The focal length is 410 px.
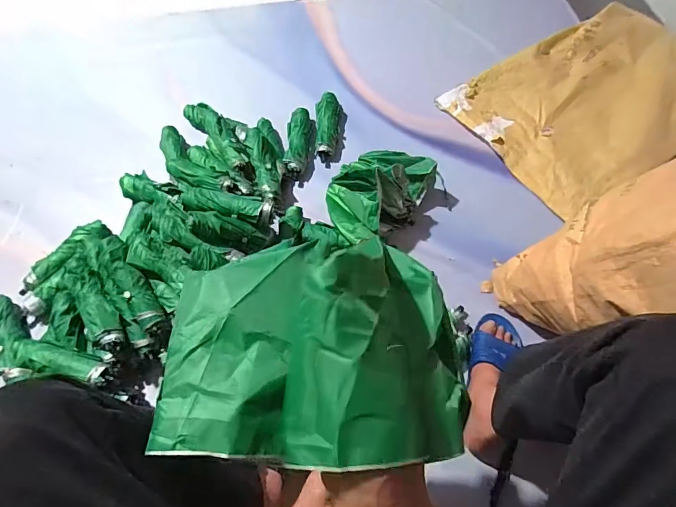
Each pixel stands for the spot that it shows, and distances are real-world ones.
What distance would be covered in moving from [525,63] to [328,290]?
123.4 centimetres

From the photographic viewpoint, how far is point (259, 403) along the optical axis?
321 mm

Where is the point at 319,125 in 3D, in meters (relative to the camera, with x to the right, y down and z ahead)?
(-0.051, -0.348, 1.124)

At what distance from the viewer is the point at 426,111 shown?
1.61m

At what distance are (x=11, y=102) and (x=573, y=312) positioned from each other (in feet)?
5.21

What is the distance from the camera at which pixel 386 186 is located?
36.39 inches

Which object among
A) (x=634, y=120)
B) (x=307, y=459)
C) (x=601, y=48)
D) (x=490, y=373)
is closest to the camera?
(x=307, y=459)

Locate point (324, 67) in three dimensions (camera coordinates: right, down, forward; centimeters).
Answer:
(-4.2, -56.4, 125.5)

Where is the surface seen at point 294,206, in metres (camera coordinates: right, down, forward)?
(-0.106, -0.115, 1.007)

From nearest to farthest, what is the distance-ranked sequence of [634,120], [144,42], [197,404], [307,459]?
[307,459] → [197,404] → [634,120] → [144,42]

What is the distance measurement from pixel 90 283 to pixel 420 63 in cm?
131.9

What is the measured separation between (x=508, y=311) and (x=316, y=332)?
756mm

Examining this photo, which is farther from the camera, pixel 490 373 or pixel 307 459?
pixel 490 373

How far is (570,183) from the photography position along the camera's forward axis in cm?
104.9

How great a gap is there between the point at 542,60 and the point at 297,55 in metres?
0.73

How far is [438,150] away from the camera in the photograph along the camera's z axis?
3.590 ft

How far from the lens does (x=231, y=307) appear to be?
0.35 m

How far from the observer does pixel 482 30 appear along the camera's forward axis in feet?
4.75

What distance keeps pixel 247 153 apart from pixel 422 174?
0.43 m

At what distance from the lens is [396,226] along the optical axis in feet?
3.34

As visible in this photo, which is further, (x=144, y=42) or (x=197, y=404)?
(x=144, y=42)

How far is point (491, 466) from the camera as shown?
2.611 ft
